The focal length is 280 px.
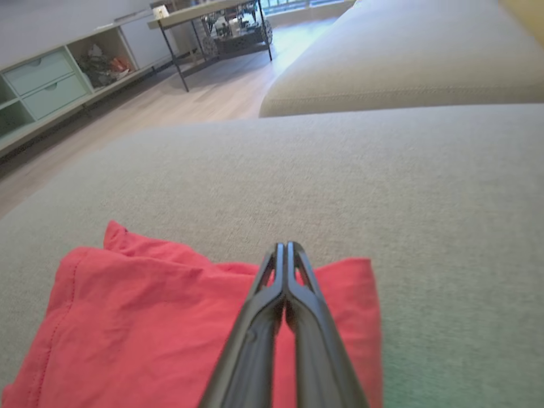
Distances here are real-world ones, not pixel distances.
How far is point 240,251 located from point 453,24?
2.497 ft

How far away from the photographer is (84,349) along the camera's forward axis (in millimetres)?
154

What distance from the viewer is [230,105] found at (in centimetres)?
165.9

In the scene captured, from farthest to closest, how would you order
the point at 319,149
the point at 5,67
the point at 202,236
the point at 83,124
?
the point at 83,124, the point at 5,67, the point at 319,149, the point at 202,236

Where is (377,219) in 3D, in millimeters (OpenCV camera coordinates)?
(75, 11, 198)

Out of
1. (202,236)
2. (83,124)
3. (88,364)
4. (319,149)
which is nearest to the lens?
(88,364)

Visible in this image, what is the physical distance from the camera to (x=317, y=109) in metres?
0.55

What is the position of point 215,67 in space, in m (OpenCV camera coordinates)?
(-0.487, -1.187, 2.435)

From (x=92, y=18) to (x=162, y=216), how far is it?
294.2cm

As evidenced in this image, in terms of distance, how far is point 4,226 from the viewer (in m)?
0.37

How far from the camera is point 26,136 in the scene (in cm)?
189.7

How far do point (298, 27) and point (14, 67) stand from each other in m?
2.46

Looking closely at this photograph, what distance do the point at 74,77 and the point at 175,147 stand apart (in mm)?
2183

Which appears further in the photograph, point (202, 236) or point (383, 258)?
point (202, 236)

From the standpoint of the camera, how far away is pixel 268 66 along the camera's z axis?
207.4cm

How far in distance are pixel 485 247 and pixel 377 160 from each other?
11.7 cm

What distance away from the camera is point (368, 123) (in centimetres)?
32.4

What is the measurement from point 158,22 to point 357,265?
2231 millimetres

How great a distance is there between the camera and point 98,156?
472 mm

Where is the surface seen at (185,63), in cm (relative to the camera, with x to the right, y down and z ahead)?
(-86.0, -139.5, 278.3)

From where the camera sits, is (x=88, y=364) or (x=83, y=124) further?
(x=83, y=124)

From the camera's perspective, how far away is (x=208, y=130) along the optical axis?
426mm

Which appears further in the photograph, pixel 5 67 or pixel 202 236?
pixel 5 67
